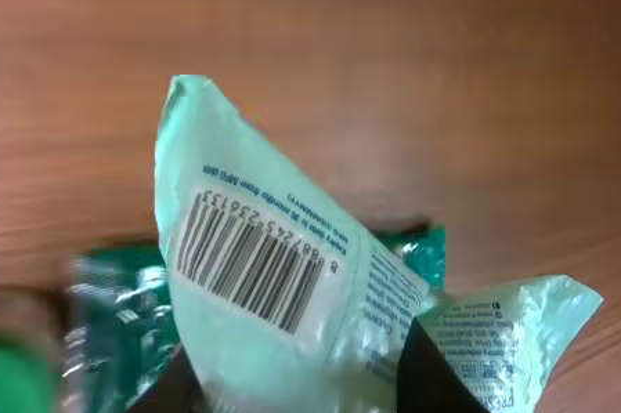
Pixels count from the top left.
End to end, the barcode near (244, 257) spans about 2 centimetres.
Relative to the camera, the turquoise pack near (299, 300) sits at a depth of 7 centimetres.
